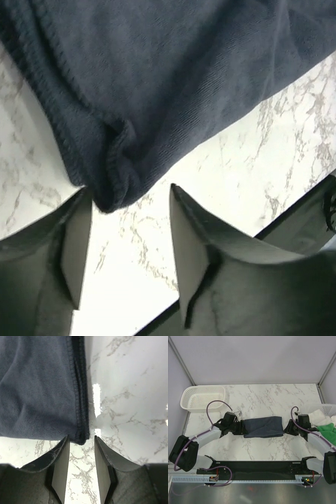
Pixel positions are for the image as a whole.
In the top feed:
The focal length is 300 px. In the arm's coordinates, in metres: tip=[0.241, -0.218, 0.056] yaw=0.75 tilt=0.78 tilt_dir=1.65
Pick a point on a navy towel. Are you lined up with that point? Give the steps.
Navy towel: pixel (173, 65)
Going straight down, the gripper lands at: (114, 183)
Gap right in the picture ≈ 0.057 m
Gap up in the picture ≈ 0.062 m
Picture right, in the arm's axes = (cos(yaw), sin(yaw)) = (cos(0.75), sin(0.75)) = (0.732, 0.682)
Picture up, in the arm's axes = (-sin(yaw), cos(yaw)) = (-0.682, 0.732)
Move = gap right × picture right + gap up × picture up = 0.057 × (0.732, 0.682) + 0.062 × (-0.682, 0.732) = (-0.001, 0.084) m
Target = tip + move = (0.241, -0.218) + (-0.001, 0.084) = (0.240, -0.134) m
Length of the move = √((-0.001)² + 0.084²) = 0.084 m
Lined up (within 0.02 m)? 0.084 ≥ 0.02, so no
